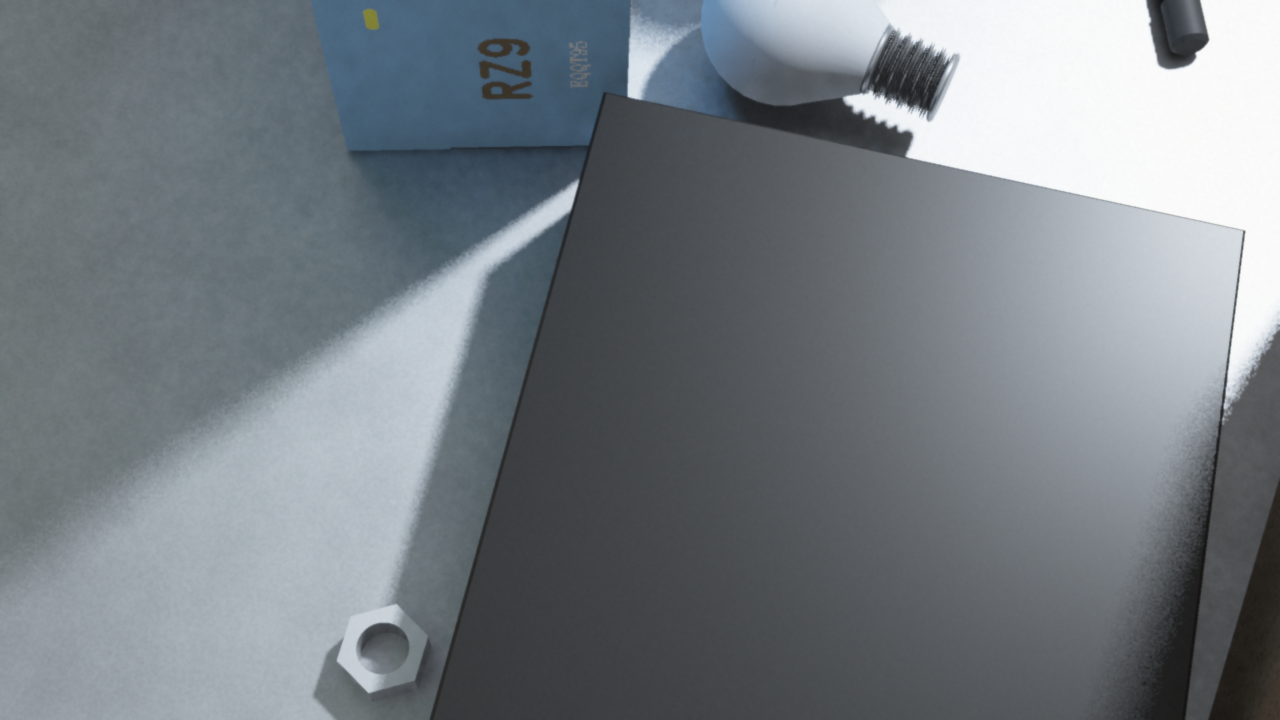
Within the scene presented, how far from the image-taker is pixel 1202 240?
0.379 metres

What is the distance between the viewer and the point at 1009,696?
34.4 cm

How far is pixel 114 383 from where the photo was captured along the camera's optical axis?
408 millimetres

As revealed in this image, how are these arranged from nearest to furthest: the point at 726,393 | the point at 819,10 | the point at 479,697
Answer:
1. the point at 479,697
2. the point at 726,393
3. the point at 819,10

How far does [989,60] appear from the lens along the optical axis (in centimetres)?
44.4

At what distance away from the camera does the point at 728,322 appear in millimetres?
370

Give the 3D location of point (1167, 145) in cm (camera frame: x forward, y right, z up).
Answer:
(43.6, 12.0, 4.9)

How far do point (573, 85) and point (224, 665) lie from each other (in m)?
0.140

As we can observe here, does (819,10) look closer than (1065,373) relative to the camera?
No

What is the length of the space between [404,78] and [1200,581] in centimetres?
18.9

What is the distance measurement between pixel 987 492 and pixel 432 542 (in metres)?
0.115

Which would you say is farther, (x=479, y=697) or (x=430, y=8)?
(x=430, y=8)

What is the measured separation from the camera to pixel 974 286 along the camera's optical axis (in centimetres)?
37.5

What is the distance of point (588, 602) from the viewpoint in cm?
34.9

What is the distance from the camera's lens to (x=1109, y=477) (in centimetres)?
36.0

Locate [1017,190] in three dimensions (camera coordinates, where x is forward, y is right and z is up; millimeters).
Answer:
(383, 75, 34)

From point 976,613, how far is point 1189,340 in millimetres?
71

